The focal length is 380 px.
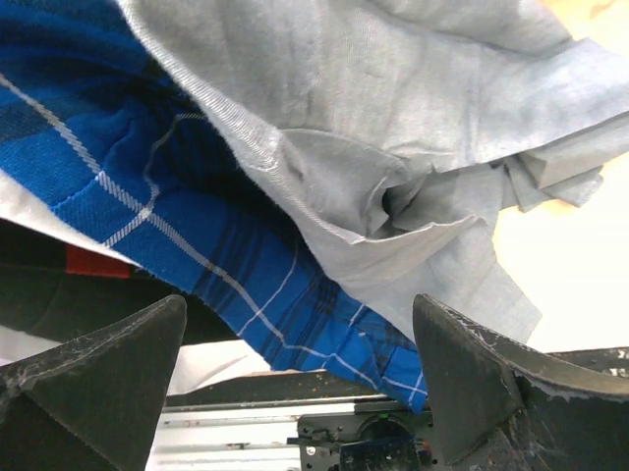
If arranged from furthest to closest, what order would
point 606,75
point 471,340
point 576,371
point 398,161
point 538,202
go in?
1. point 538,202
2. point 606,75
3. point 398,161
4. point 471,340
5. point 576,371

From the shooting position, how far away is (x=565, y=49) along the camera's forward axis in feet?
1.132

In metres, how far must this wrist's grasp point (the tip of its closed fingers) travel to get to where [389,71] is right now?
0.154

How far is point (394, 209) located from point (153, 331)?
0.905 ft

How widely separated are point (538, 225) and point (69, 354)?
0.453 m

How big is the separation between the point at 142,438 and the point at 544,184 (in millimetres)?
420

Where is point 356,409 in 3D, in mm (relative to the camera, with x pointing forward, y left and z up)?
(432, -42, -194)

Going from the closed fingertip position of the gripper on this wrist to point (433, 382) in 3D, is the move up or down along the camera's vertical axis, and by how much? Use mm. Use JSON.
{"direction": "down", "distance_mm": 22}

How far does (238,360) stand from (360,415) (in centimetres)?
15.4

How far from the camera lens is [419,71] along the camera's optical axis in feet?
0.814

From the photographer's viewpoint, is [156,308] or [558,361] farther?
[156,308]

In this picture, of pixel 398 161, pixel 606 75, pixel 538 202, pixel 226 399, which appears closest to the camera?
pixel 398 161

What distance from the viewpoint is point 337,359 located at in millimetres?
442

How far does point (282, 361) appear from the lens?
34.8 centimetres

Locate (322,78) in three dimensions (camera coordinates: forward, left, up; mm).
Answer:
(165, -1, 69)

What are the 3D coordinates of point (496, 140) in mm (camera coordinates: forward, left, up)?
(309, -144, 80)

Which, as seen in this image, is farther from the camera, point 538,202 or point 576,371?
point 538,202

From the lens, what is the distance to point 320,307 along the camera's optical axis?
0.404m

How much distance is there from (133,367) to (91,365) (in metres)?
0.021

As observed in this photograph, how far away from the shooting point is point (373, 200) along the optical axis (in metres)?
0.281

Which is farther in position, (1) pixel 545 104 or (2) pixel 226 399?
(2) pixel 226 399

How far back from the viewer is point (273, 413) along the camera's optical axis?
46.1cm

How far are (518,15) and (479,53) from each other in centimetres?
3.4

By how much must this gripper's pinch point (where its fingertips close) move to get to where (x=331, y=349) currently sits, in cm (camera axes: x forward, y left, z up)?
(28.3, -2.2, -10.0)

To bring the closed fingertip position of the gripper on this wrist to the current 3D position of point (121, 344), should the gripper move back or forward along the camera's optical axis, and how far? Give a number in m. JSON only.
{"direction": "back", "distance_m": 0.050}

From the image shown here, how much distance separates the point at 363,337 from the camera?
435mm

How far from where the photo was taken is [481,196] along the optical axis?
0.367 meters
